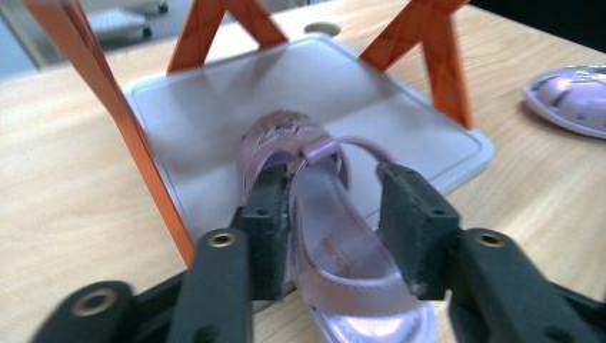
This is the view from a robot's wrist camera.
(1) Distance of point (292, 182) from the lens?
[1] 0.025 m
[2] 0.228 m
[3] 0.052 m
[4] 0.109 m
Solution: [4] 0.109 m
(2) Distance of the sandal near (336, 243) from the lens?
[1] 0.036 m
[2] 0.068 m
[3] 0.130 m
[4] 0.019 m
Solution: [3] 0.130 m
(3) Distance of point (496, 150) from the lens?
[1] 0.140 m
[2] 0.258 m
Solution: [2] 0.258 m
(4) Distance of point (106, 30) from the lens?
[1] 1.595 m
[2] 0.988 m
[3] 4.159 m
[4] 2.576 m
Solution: [1] 1.595 m
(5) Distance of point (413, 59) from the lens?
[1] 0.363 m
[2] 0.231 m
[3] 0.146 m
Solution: [1] 0.363 m
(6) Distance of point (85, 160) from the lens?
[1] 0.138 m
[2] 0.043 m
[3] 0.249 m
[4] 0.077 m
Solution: [3] 0.249 m
